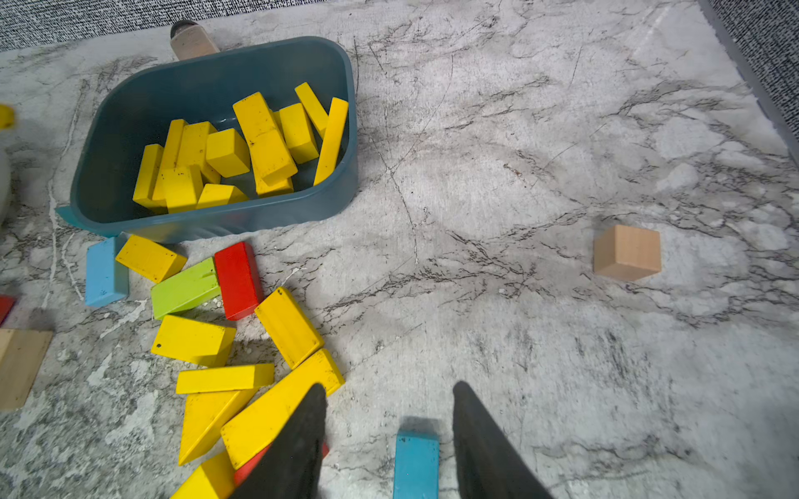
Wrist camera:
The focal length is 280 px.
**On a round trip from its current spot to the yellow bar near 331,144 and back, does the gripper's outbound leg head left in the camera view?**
yes

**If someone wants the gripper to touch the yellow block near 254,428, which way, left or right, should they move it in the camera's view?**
left

